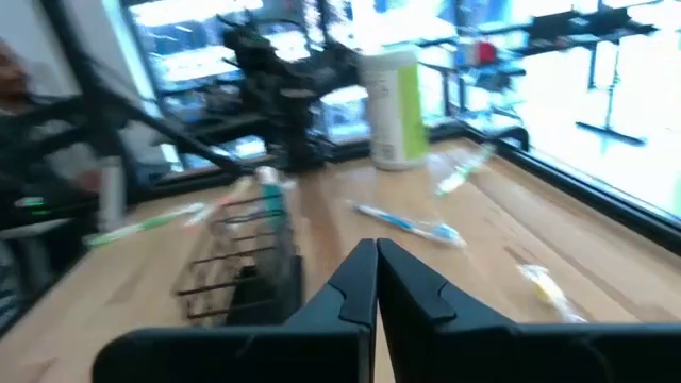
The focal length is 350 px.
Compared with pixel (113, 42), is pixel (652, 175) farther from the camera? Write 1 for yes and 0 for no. 0
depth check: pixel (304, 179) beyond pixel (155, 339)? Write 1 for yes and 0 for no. 1
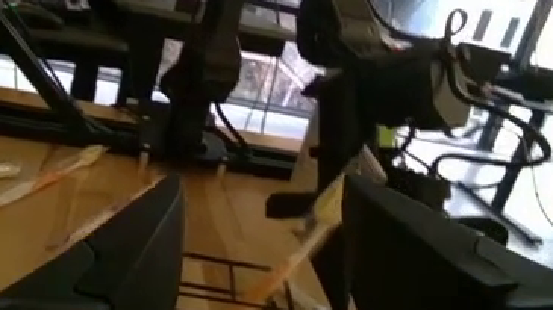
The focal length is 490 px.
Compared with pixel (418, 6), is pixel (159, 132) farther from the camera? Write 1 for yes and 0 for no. 0
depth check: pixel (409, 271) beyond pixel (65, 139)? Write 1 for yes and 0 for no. 0
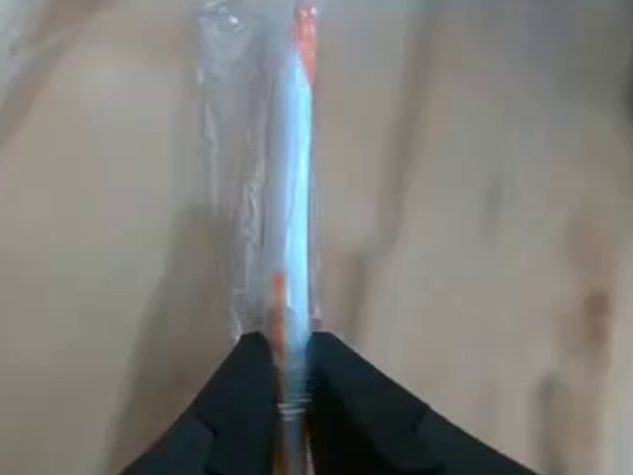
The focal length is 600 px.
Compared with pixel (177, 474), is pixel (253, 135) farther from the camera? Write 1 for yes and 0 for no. 1
